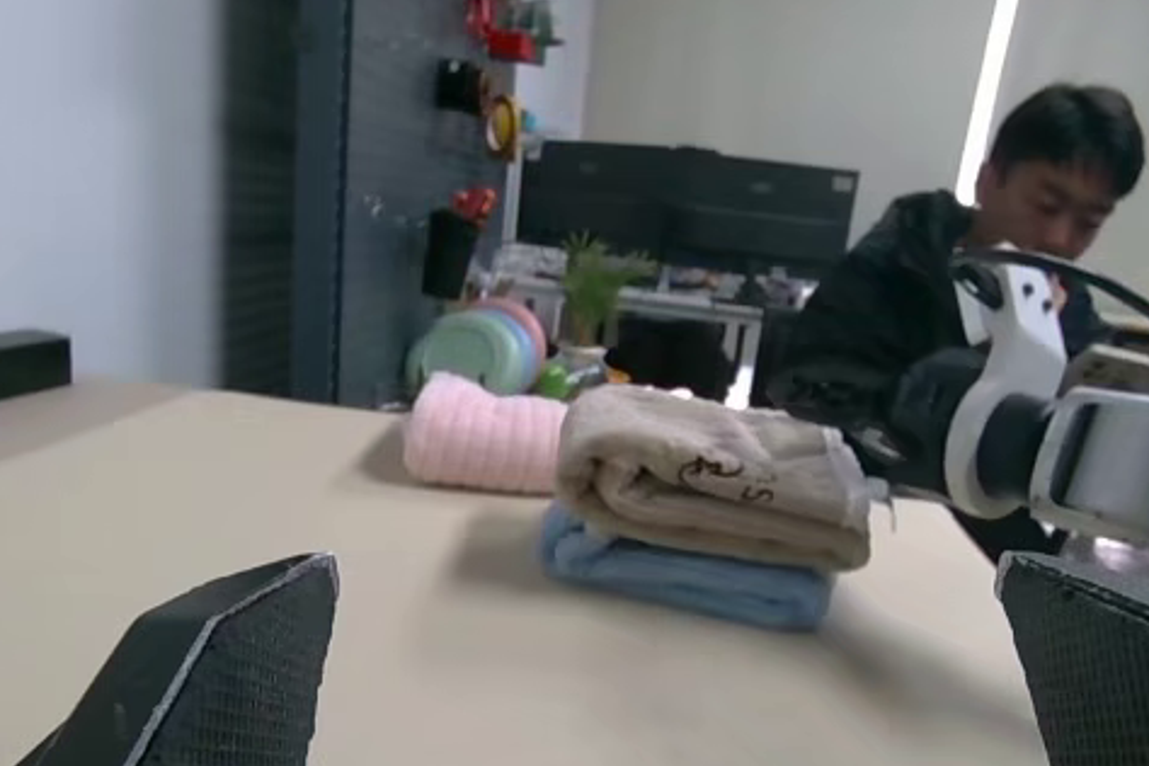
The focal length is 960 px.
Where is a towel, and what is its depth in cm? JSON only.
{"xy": [662, 469], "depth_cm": 44.4}
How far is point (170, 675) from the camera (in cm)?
6.9
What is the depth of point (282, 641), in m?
0.087
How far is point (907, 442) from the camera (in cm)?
43.5
